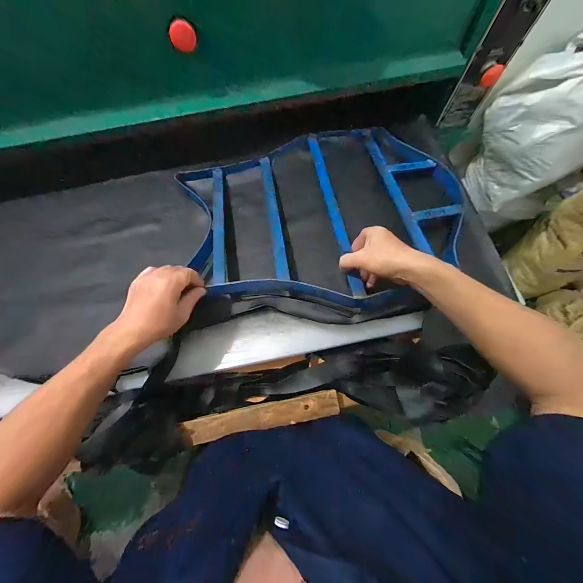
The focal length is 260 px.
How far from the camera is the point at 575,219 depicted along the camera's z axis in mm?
1067

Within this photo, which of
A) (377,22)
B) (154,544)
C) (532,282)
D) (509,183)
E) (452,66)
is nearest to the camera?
(154,544)

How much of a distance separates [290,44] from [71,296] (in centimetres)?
63.1

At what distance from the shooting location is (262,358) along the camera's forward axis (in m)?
0.47

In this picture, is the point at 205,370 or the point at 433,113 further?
the point at 433,113

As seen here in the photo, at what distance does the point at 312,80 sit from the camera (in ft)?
1.63

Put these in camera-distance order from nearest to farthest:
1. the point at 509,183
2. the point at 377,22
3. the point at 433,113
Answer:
1. the point at 377,22
2. the point at 433,113
3. the point at 509,183

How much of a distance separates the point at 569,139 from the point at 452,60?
90.3 cm

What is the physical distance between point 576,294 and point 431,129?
1.25 m

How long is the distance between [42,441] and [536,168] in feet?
5.53

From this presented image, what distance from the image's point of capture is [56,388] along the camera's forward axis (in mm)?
276

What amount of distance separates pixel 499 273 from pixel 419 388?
0.24m

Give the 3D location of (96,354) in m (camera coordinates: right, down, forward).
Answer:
(-0.223, 0.073, 0.301)

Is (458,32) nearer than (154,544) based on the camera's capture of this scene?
No

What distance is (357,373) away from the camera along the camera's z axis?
46.7 centimetres

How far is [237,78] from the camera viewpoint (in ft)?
1.60

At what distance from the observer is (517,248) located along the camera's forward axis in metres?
1.33

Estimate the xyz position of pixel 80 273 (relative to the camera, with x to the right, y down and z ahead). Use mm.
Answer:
(-432, -35, 537)

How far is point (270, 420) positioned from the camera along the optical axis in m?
0.43

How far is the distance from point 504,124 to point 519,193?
0.31 metres

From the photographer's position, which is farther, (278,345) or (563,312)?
(563,312)

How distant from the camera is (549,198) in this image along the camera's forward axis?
1.27 meters

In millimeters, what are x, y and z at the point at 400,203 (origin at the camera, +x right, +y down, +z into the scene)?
(193, -155, 466)
